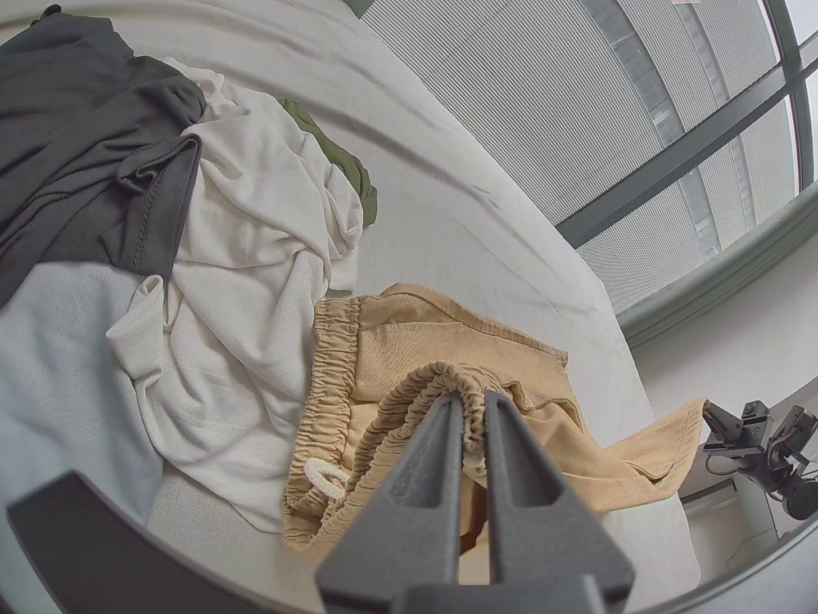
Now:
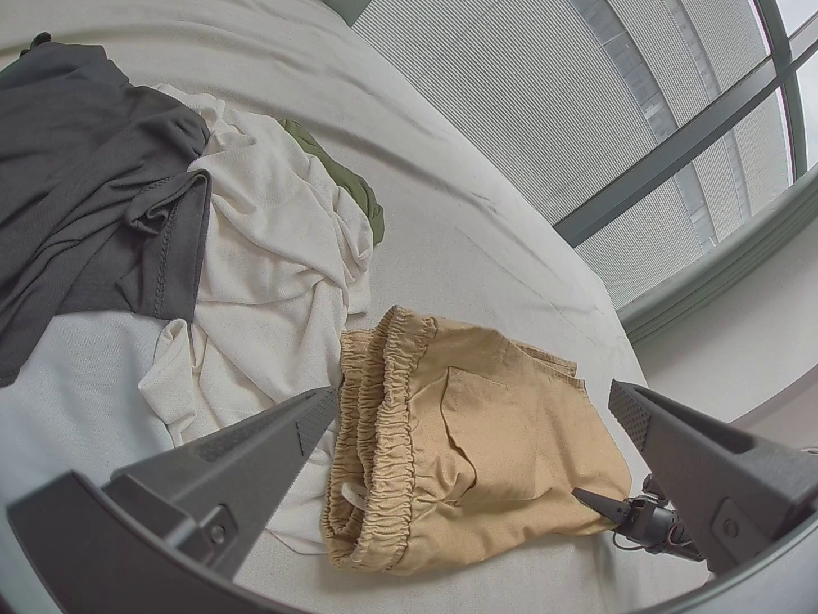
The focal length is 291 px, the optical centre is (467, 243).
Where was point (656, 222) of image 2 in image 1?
[660, 226]
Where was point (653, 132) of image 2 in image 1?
[661, 138]
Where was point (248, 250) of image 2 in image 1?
[231, 214]
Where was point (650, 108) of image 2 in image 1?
[659, 115]
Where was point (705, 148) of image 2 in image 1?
[711, 154]
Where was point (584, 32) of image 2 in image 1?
[593, 32]
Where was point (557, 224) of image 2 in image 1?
[560, 224]
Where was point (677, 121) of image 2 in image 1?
[685, 127]
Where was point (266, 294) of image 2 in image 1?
[245, 258]
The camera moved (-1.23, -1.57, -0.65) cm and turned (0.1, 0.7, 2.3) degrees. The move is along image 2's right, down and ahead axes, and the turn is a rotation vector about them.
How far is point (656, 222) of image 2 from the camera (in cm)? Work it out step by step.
Match in image 1: (660, 226)
Lens distortion: too large to triangulate
Depth by eye ~ 138.8 cm
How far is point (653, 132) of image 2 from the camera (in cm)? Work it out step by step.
Match in image 1: (661, 138)
Lens distortion: too large to triangulate
Depth by eye ~ 121.5 cm
